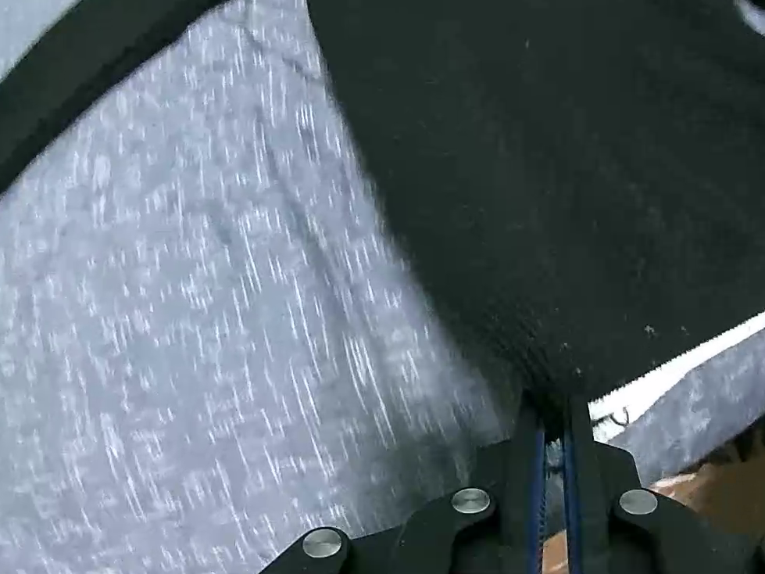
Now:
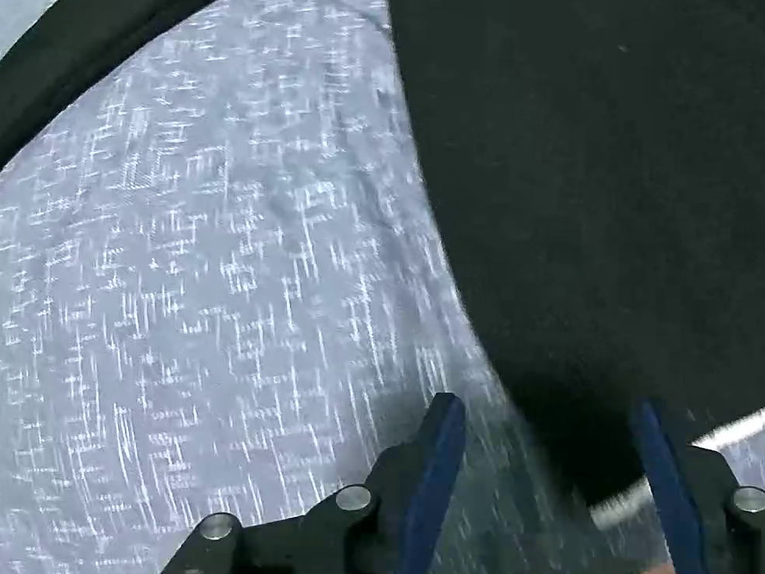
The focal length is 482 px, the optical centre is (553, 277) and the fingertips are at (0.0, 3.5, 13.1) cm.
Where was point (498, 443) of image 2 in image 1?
[419, 413]
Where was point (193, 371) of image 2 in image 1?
[165, 377]
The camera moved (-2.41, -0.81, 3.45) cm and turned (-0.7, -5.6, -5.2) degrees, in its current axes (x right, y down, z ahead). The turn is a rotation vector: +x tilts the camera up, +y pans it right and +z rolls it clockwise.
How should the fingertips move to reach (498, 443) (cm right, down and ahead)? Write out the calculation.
Same point in image 1: (419, 413)
Lens distortion: small
Corrected for the turn = (419, 413) rotated by (0.7, 5.6, 5.2) degrees = (458, 393)
Shift in y = 393 - 443 = -50 px
Pixels from centre = 393 - 277 = 116 px
Depth = (focal length × move down - pixels from centre × move ahead) / shift = (482 × (-0.81) - 116 × 3.45) / (-50) = (-390.42 - 400.2) / (-50) = -790.62 / (-50) = 15.8 cm
Right of the camera ≈ -1.9 cm
Down from the camera ≈ 5.7 cm
Offset = (right, down, depth) - fingertips = (-1.9, 5.7, 15.8) - (0.0, 3.5, 13.1) = (-1.9, 2.2, 2.7) cm
Between the fingers? no
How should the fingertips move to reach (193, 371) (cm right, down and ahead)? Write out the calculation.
Same point in image 1: (165, 377)
Lens distortion: too large to triangulate
Depth ≈ 13.9 cm
Right of the camera ≈ -13.3 cm
Down from the camera ≈ 3.5 cm
Offset = (right, down, depth) - fingertips = (-13.3, 3.5, 13.9) - (0.0, 3.5, 13.1) = (-13.3, 0.0, 0.8) cm
Between the fingers? no
